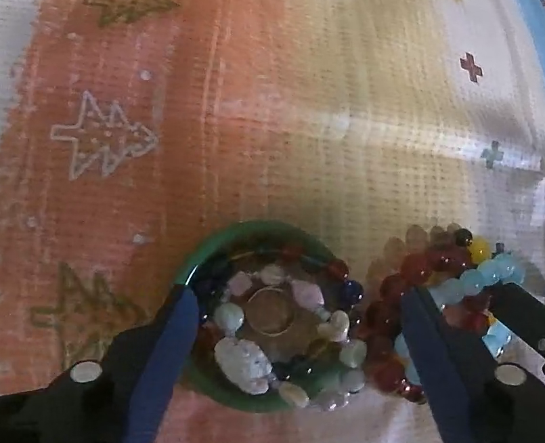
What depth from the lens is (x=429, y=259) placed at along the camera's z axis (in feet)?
0.554

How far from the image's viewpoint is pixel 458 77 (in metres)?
0.210

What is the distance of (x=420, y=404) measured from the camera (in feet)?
0.553

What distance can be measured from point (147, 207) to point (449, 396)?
11.6 centimetres

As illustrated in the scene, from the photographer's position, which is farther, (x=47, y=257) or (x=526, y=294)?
(x=526, y=294)

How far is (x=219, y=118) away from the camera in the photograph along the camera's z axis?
163 millimetres

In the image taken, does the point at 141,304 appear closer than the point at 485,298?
Yes

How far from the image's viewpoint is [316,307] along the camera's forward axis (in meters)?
0.150

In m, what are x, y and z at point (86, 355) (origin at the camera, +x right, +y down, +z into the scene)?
(-0.065, 0.047, 0.129)

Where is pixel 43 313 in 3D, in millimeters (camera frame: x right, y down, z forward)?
(-79, 33, 126)

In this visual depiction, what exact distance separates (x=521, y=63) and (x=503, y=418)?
0.867ft

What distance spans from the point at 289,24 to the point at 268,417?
0.565ft

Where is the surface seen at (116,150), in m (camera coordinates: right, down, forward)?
(-0.059, -0.026, 0.147)

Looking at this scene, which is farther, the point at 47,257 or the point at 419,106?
the point at 419,106

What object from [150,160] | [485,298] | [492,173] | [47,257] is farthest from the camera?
[492,173]

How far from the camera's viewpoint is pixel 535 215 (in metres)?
0.211

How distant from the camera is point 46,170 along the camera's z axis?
0.136 meters

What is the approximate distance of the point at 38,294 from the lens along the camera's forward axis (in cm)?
12.7

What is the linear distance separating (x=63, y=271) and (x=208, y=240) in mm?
54

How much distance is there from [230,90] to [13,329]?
12.5cm

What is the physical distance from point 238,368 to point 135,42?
0.133 metres

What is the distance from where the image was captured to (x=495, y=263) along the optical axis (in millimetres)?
173

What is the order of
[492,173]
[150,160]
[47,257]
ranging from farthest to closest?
[492,173] → [150,160] → [47,257]
